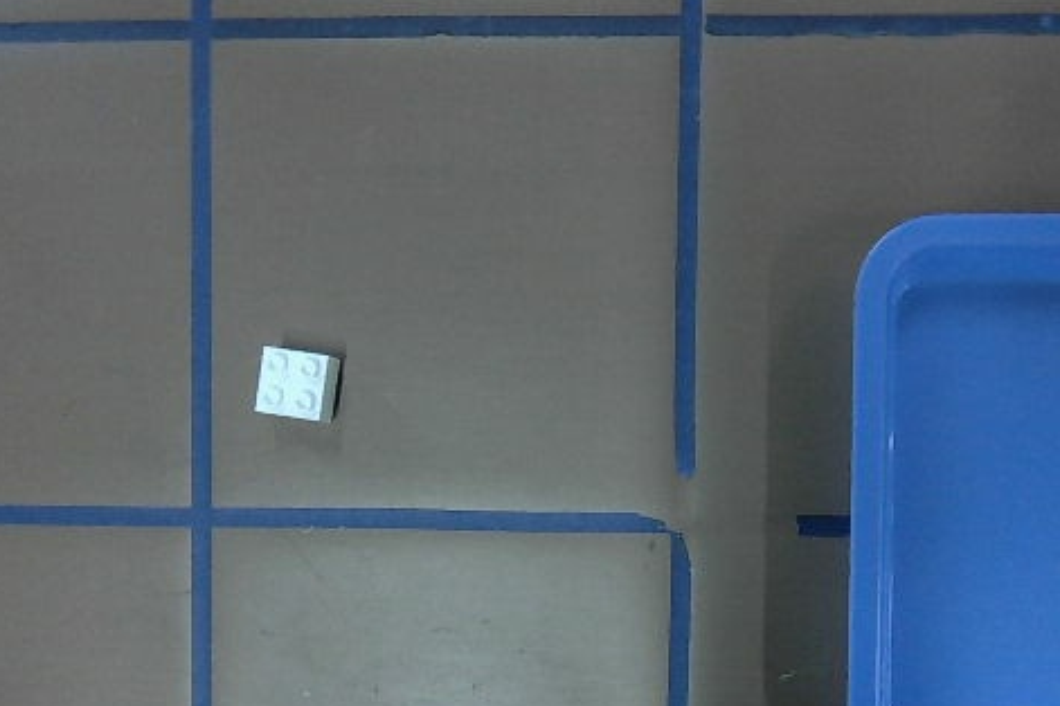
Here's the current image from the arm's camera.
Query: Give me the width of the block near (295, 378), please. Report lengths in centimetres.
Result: about 3.8 centimetres
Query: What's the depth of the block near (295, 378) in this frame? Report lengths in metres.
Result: about 0.513 metres
